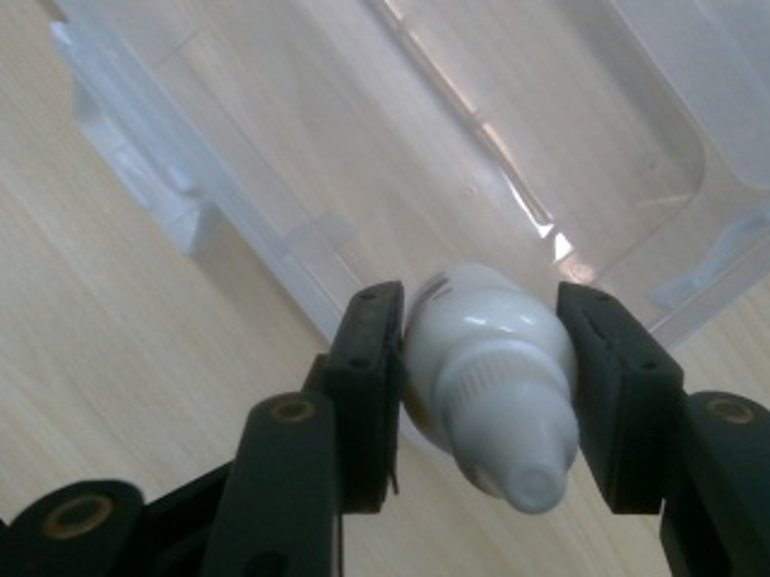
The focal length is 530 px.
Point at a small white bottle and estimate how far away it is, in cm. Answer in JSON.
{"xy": [492, 390], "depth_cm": 7.3}
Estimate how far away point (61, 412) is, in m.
0.260
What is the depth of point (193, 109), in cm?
25.1
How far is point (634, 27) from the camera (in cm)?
25.4
